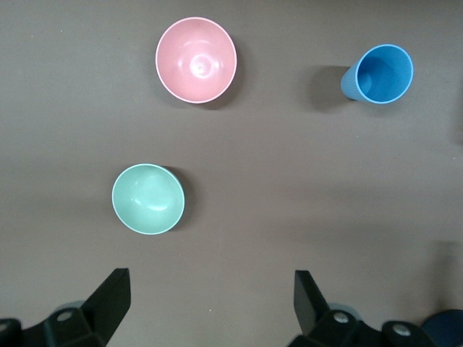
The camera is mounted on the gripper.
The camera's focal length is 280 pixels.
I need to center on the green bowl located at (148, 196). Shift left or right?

left

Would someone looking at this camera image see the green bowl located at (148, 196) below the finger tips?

no

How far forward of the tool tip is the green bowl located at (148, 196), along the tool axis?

40.0 cm

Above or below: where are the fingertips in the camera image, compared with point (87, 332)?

above

